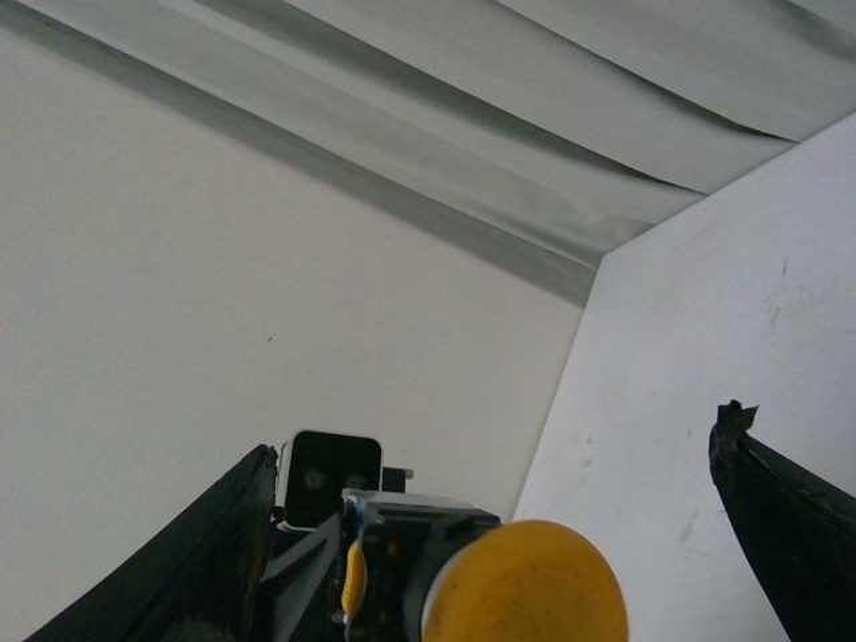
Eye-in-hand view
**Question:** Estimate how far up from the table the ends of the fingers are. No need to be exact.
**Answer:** 29 centimeters

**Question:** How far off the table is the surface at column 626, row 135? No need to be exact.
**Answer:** 14 centimeters

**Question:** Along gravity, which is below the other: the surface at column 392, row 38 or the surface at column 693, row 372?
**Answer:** The surface at column 693, row 372

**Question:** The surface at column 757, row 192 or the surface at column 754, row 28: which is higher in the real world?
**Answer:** The surface at column 754, row 28

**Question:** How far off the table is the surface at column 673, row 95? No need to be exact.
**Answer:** 14 centimeters

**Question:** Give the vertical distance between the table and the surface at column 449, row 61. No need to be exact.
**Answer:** 34 centimeters

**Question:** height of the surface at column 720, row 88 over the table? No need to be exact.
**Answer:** 11 centimeters

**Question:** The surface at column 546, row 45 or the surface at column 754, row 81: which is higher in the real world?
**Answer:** The surface at column 546, row 45

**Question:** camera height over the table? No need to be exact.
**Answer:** 32 centimeters

